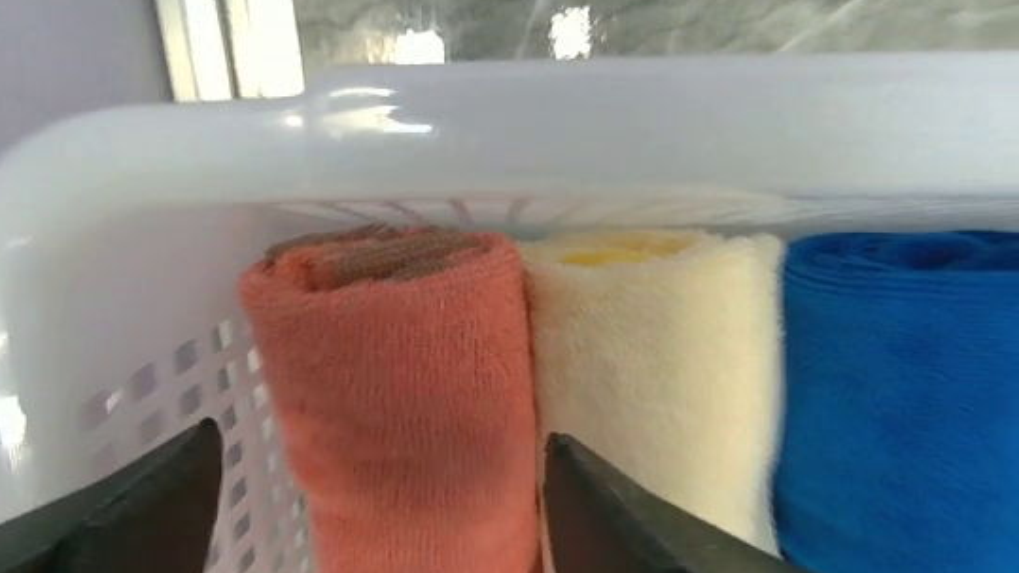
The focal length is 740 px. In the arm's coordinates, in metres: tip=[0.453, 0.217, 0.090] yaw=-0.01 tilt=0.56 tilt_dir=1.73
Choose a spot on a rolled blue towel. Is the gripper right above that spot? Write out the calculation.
Rolled blue towel: pixel (897, 411)
Spot straight below the gripper: (384, 438)
Gap right in the picture ≈ 0.104 m
Gap up in the picture ≈ 0.008 m
Picture right, in the arm's axes = (cos(yaw), sin(yaw)) = (cos(-0.01), sin(-0.01)) = (1.000, -0.010)
Picture up, in the arm's axes = (-sin(yaw), cos(yaw)) = (0.010, 1.000)
Move = gap right * picture right + gap up * picture up = 0.104 * (1.000, -0.010) + 0.008 * (0.010, 1.000) = (0.104, 0.007) m
New position = tip + move = (0.453, 0.217) + (0.104, 0.007) = (0.557, 0.224) m
Length of the move = sqrt(0.104^2 + 0.007^2) = 0.104 m
Lined up (within 0.02 m)? 0.104 >= 0.02, so no
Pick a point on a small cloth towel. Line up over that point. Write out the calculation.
Small cloth towel: pixel (414, 505)
Spot straight below the gripper: (384, 438)
Gap right in the picture ≈ 0.006 m
Gap up in the picture ≈ -0.016 m
Picture right, in the arm's axes = (cos(yaw), sin(yaw)) = (cos(-0.01), sin(-0.01)) = (1.000, -0.010)
Picture up, in the arm's axes = (-sin(yaw), cos(yaw)) = (0.010, 1.000)
Move = gap right * picture right + gap up * picture up = 0.006 * (1.000, -0.010) + (-0.016) * (0.010, 1.000) = (0.006, -0.016) m
New position = tip + move = (0.453, 0.217) + (0.006, -0.016) = (0.459, 0.201) m
Length of the move = sqrt(0.006^2 + (-0.016)^2) = 0.017 m
Lined up before moving (within 0.02 m)? 0.017 < 0.02, so yes
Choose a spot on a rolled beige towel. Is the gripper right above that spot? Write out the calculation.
Rolled beige towel: pixel (651, 373)
Spot straight below the gripper: (384, 438)
Gap right in the picture ≈ 0.054 m
Gap up in the picture ≈ 0.014 m
Picture right, in the arm's axes = (cos(yaw), sin(yaw)) = (cos(-0.01), sin(-0.01)) = (1.000, -0.010)
Picture up, in the arm's axes = (-sin(yaw), cos(yaw)) = (0.010, 1.000)
Move = gap right * picture right + gap up * picture up = 0.054 * (1.000, -0.010) + 0.014 * (0.010, 1.000) = (0.054, 0.013) m
New position = tip + move = (0.453, 0.217) + (0.054, 0.013) = (0.507, 0.230) m
Length of the move = sqrt(0.054^2 + 0.013^2) = 0.056 m
Lined up (within 0.02 m)? 0.056 >= 0.02, so no
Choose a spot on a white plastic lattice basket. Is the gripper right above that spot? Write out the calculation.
White plastic lattice basket: pixel (566, 108)
Spot straight below the gripper: (384, 438)
Gap right in the picture ≈ 0.029 m
Gap up in the picture ≈ 0.065 m
Picture right, in the arm's axes = (cos(yaw), sin(yaw)) = (cos(-0.01), sin(-0.01)) = (1.000, -0.010)
Picture up, in the arm's axes = (-sin(yaw), cos(yaw)) = (0.010, 1.000)
Move = gap right * picture right + gap up * picture up = 0.029 * (1.000, -0.010) + 0.065 * (0.010, 1.000) = (0.030, 0.065) m
New position = tip + move = (0.453, 0.217) + (0.030, 0.065) = (0.483, 0.282) m
Length of the move = sqrt(0.030^2 + 0.065^2) = 0.072 m
Lined up (within 0.02 m)? 0.072 >= 0.02, so no
